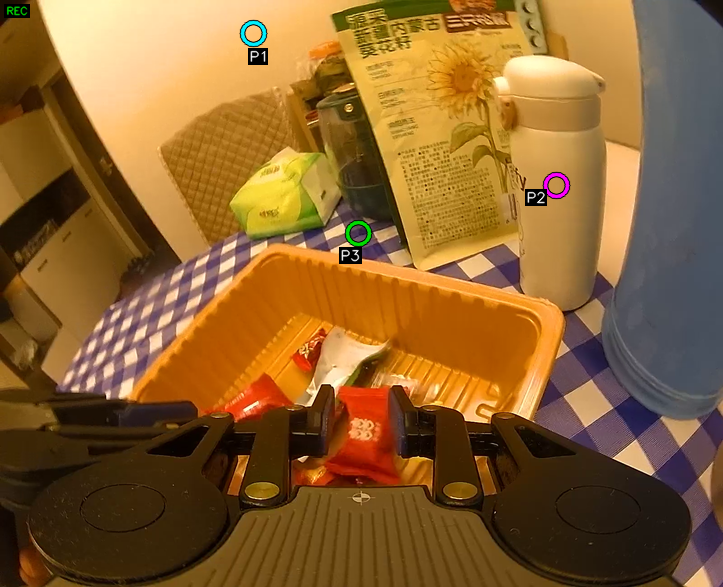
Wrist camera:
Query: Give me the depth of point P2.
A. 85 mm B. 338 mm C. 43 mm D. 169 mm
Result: D
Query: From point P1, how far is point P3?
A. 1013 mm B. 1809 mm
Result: A
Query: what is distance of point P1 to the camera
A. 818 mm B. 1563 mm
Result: A
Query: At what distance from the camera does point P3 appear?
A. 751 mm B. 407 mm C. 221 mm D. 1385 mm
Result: B
